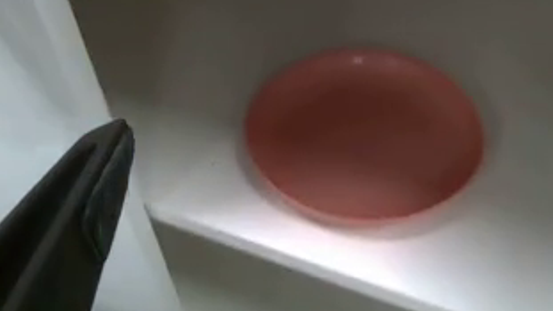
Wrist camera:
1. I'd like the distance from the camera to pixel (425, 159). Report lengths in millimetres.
~381 mm
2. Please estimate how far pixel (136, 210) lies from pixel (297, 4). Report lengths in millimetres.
~226 mm
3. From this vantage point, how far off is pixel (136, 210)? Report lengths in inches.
~15.2 in
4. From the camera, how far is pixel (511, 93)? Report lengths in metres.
~0.412 m
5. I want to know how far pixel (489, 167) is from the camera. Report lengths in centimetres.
~36.8 cm
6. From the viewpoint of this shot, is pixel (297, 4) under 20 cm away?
no
